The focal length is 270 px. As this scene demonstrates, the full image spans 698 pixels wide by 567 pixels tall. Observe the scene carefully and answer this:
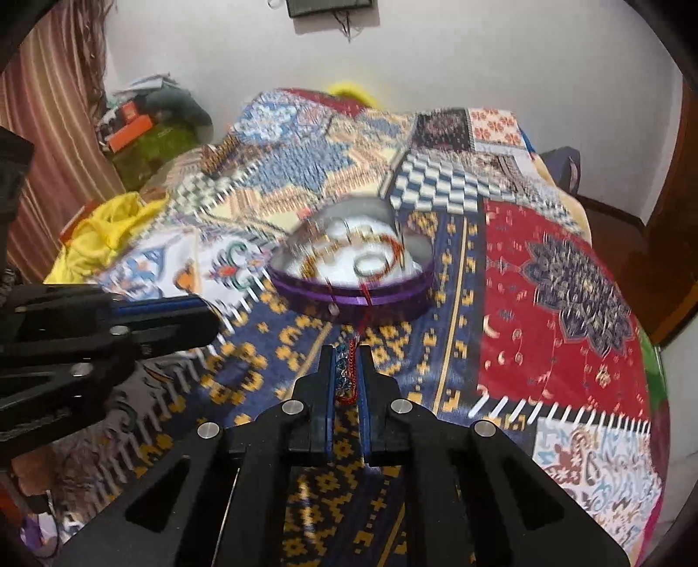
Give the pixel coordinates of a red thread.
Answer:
(366, 301)

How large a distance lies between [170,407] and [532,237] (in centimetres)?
28.4

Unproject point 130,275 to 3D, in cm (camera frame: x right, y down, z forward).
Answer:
(-17.1, -1.1, 17.1)

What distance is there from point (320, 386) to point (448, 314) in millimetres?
94

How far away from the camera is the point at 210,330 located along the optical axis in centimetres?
10.4

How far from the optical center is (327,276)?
162 millimetres

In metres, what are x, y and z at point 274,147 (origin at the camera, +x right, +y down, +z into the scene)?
(-0.126, -0.270, 0.457)

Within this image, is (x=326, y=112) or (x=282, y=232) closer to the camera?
(x=282, y=232)

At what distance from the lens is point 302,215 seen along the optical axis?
237 mm

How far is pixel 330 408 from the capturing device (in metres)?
0.08

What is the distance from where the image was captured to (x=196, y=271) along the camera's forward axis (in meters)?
0.20

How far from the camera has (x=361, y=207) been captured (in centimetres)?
20.2

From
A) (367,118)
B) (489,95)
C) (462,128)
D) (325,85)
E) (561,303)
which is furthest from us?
(325,85)

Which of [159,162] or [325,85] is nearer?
[325,85]

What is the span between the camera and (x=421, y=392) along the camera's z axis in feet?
0.39

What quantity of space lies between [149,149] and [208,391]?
1.61m

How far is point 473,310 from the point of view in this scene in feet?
0.49

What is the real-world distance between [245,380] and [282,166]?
0.815ft
